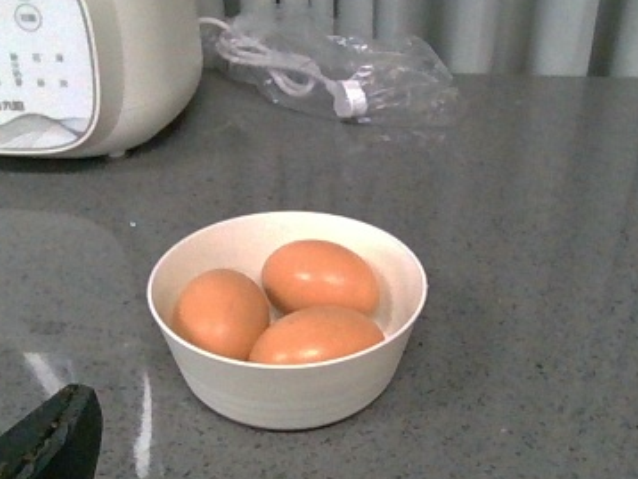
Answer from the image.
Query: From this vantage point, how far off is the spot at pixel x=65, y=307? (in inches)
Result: 14.4in.
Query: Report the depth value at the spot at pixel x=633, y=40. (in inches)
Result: 28.1in.
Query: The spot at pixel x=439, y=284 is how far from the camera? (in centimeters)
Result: 38.5cm.
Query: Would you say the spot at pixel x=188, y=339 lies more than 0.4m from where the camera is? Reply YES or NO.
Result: NO.
